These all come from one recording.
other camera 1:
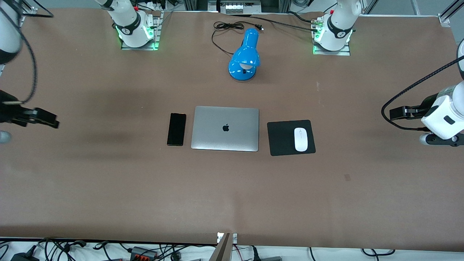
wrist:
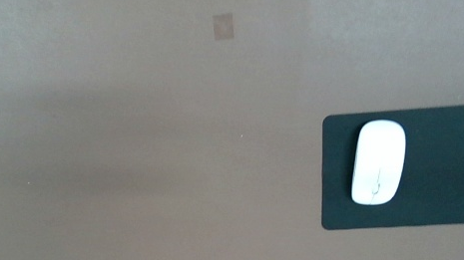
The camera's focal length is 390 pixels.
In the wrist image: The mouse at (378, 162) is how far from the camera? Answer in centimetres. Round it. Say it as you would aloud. forty-nine centimetres
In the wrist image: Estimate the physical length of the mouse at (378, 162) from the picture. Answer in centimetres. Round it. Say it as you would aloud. eleven centimetres
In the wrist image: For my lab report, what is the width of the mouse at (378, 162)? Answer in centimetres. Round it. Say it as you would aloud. six centimetres
